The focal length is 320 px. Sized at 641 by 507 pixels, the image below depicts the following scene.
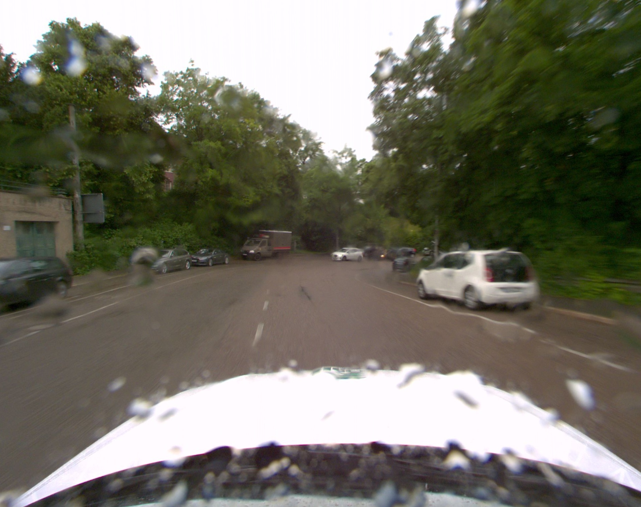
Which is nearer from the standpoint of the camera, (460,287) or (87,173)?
(460,287)

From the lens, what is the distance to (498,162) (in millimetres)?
11730

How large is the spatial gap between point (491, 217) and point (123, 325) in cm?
1221

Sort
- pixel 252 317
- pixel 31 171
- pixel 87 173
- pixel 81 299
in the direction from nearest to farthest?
pixel 252 317 → pixel 81 299 → pixel 31 171 → pixel 87 173

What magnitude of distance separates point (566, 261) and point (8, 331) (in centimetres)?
1373

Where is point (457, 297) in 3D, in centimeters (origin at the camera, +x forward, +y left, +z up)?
(824, -355, -112)

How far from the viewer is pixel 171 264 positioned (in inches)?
798

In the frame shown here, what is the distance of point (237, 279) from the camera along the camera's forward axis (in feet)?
53.6

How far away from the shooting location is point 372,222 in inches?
1939

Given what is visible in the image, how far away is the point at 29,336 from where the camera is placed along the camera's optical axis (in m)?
6.58

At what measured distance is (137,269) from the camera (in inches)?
739

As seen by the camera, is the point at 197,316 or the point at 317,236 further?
the point at 317,236

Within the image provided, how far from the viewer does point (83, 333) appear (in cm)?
657

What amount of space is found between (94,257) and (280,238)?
1813cm

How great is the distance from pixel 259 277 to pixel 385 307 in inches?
401

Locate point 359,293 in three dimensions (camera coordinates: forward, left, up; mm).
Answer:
(11100, -1357, -1355)

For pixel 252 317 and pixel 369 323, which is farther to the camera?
pixel 252 317

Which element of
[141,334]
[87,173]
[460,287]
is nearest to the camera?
[141,334]

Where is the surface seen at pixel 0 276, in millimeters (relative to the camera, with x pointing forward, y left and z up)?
(8824, 8310, -587)

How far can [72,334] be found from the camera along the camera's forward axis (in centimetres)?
651

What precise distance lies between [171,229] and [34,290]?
1994cm

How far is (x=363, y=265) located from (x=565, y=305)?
24243 millimetres

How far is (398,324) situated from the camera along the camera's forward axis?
628 cm
